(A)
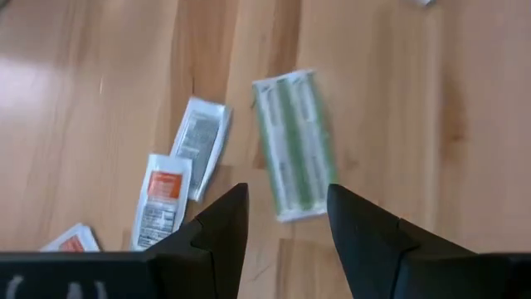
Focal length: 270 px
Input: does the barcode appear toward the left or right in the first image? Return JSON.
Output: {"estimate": "left"}
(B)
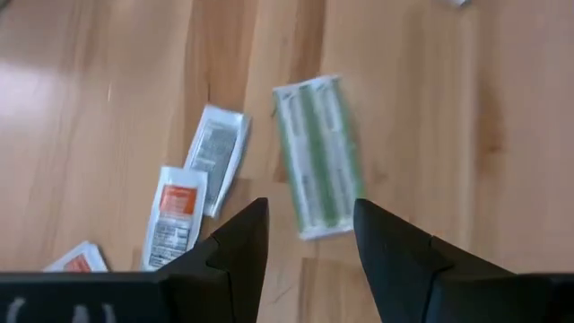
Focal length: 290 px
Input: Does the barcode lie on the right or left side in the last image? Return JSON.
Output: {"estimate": "left"}
